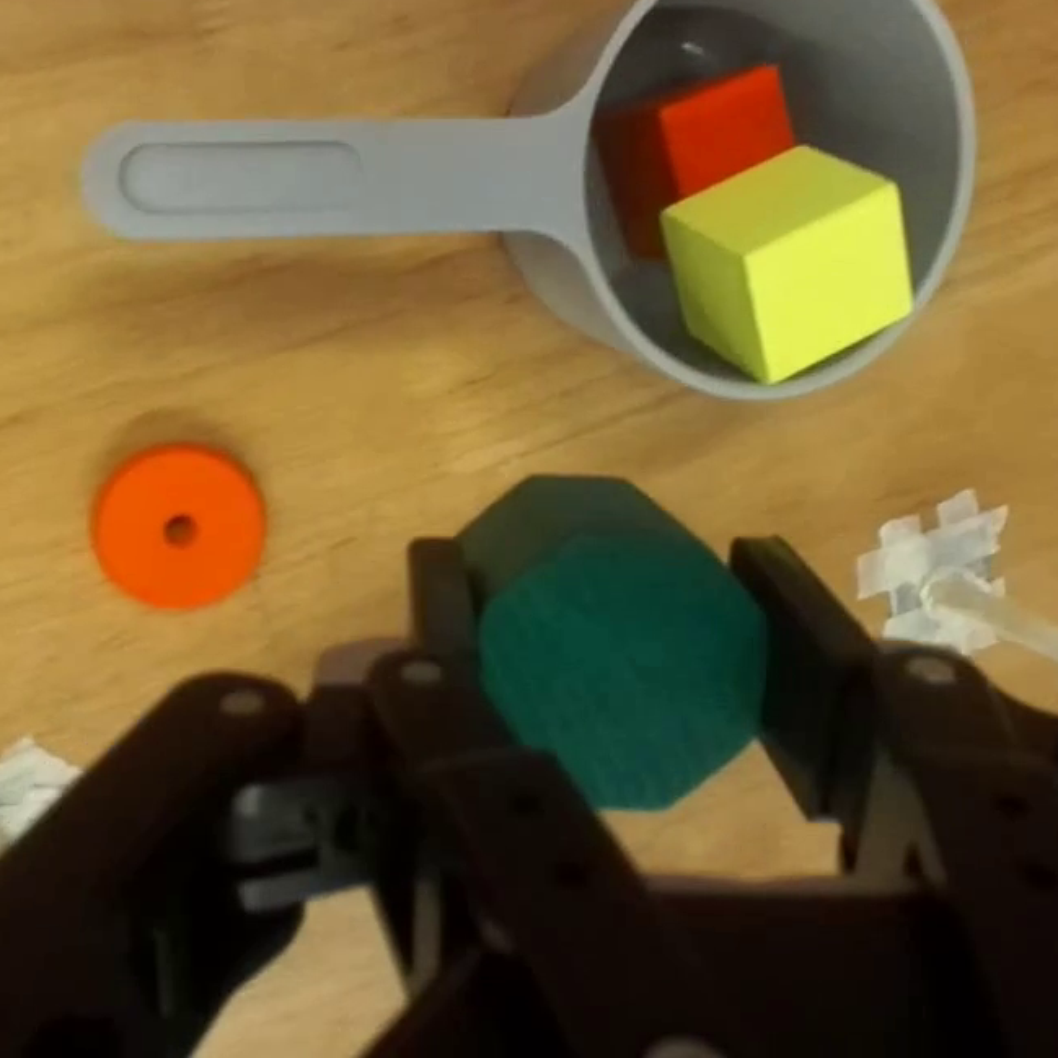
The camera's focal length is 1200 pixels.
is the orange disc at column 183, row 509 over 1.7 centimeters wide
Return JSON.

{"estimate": true}

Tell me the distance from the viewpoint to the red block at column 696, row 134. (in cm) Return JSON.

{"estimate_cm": 24.3}

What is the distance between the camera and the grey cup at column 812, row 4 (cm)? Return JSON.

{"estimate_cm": 23.6}

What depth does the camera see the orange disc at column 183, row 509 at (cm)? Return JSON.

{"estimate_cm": 25.6}

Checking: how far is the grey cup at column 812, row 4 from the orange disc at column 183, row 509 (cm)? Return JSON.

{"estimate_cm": 16.3}

